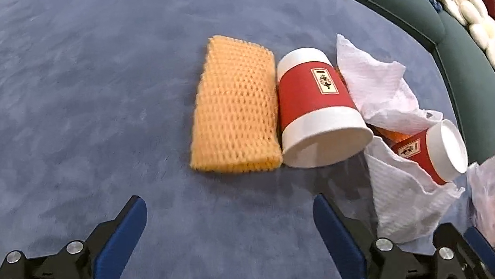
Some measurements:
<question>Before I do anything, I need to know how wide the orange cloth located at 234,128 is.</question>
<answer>6.6 cm</answer>
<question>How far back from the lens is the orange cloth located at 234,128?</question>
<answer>17.7 cm</answer>
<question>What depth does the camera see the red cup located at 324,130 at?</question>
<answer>15.1 cm</answer>
